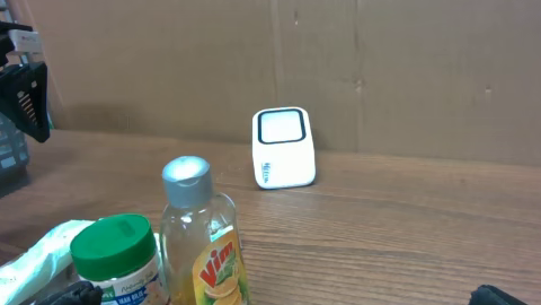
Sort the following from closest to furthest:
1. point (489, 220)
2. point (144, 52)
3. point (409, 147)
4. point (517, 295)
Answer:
point (517, 295)
point (489, 220)
point (409, 147)
point (144, 52)

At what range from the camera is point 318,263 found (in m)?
0.38

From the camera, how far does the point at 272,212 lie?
48.4 cm

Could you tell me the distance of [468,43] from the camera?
0.51m

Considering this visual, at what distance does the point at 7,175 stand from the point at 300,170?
19.01 inches

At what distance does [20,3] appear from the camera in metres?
0.90

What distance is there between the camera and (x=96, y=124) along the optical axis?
37.12 inches

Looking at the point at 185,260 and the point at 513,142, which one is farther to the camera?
the point at 513,142

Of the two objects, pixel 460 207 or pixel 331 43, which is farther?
pixel 331 43

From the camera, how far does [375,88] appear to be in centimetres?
58.6

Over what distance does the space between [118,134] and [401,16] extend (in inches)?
26.19

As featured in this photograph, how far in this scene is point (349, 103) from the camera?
0.61 meters

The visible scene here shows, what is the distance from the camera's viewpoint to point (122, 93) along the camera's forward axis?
856 millimetres

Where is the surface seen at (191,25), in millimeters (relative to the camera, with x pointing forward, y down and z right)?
(698, -235, -146)

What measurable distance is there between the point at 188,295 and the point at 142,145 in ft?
1.92

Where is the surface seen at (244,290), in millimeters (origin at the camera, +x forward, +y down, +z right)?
(285, 109, -20)

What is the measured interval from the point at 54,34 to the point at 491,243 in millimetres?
972

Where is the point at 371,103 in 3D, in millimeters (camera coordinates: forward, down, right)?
(598, -81, 167)

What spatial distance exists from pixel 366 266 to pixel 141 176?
1.399 ft

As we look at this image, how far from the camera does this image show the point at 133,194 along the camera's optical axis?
0.58 meters

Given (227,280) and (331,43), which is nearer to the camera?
(227,280)

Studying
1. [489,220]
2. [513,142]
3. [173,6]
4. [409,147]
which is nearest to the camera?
[489,220]

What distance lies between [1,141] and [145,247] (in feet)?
1.43
